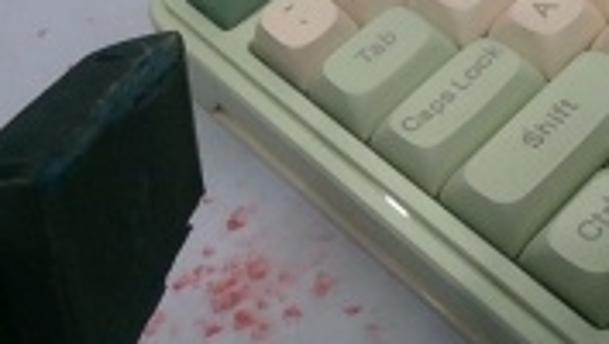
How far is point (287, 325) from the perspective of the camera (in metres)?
0.156

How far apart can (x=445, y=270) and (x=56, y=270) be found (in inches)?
2.73

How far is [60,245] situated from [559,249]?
7.3 centimetres

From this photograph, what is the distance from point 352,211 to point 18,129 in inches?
2.93

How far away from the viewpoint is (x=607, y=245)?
112 mm

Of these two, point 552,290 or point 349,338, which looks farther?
point 349,338

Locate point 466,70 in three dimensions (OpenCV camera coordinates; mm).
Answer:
(31, -19, 139)

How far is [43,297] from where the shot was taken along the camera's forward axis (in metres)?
0.077

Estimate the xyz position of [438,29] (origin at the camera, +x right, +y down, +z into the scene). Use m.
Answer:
(0.028, -0.029, 0.149)

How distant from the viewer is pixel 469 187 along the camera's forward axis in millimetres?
125

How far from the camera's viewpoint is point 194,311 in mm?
166

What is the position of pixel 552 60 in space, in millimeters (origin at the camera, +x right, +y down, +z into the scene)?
(47, -21, 137)

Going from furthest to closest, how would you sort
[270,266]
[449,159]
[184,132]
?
[270,266]
[449,159]
[184,132]

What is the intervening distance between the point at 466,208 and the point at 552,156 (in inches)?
0.68

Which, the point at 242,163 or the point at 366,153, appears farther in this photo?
the point at 242,163

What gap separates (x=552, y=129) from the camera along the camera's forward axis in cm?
12.5

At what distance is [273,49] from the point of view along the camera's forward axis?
0.511 ft

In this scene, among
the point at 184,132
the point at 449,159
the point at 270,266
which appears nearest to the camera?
the point at 184,132

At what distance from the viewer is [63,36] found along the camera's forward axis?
9.34 inches

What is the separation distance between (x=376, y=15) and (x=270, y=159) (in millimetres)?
42

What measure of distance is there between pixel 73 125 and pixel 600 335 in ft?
0.264

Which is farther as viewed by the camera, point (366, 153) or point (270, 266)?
point (270, 266)

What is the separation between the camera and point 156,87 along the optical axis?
0.097 m
